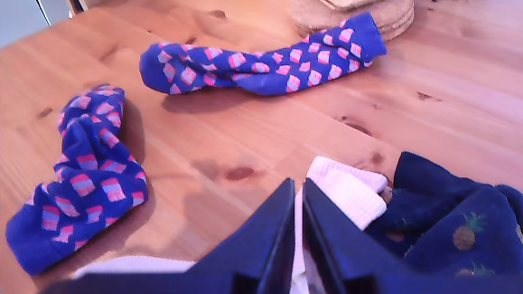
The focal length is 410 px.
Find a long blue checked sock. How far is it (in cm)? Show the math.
Position in the image: (173, 69)
Edges: (143, 80), (383, 44)
Size in pixels = sqrt((383 - 143)^2 + (80 - 44)^2) = 243 px
True size: about 28.9 cm
Depth = focal length * true size / size in pixels = 410 * 28.9 / 243 = 48.8 cm
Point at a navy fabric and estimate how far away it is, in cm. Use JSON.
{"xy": [451, 224], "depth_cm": 28.4}
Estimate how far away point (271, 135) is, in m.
0.438
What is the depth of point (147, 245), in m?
0.347
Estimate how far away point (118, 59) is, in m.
0.602
